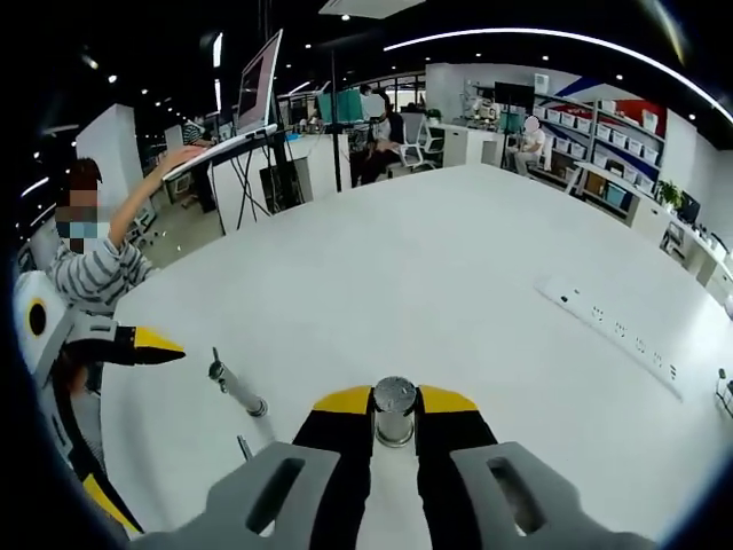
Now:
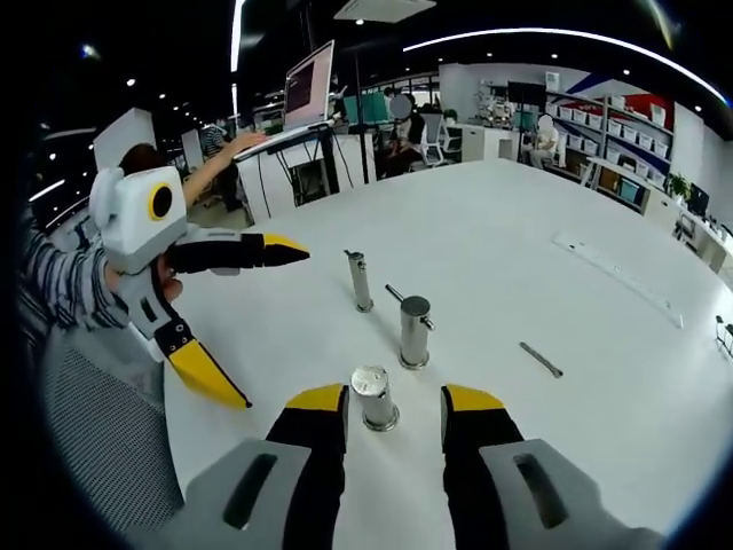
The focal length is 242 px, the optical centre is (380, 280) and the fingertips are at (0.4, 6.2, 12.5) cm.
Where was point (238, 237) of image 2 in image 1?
[112, 335]
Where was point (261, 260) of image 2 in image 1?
[140, 359]
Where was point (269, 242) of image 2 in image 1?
[140, 343]
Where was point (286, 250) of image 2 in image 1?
[161, 351]
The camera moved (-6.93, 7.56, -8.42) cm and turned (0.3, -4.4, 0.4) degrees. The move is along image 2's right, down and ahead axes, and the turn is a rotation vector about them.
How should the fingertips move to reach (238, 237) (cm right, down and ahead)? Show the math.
In image 1: (112, 335)
Lens distortion: too large to triangulate
Depth ≈ 19.2 cm
Right of the camera ≈ -13.0 cm
Down from the camera ≈ -3.9 cm
Offset = (right, down, depth) − fingertips = (-13.0, -3.9, 19.2) − (0.4, 6.2, 12.5) = (-13.4, -10.1, 6.7) cm
Would the fingertips close on that exact spot? no
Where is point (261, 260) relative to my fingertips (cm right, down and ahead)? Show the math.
In image 1: (140, 359)
Lens distortion: too large to triangulate
Depth ≈ 20.6 cm
Right of the camera ≈ -11.1 cm
Down from the camera ≈ -1.8 cm
Offset = (right, down, depth) − fingertips = (-11.1, -1.8, 20.6) − (0.4, 6.2, 12.5) = (-11.5, -8.0, 8.1) cm
Would the fingertips close on that exact spot? no
